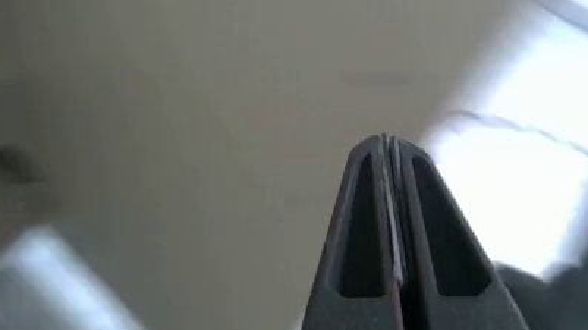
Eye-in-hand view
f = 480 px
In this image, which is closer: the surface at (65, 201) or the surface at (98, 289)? surface at (65, 201)
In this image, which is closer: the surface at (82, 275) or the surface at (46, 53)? surface at (46, 53)
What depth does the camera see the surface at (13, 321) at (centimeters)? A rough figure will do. 74
